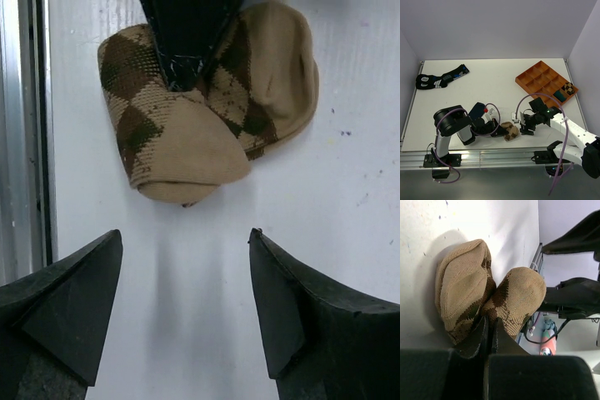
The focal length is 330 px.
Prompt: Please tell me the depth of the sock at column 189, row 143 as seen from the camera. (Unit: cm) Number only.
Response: 15.1

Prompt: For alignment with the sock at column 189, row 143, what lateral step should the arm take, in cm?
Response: right 0.2

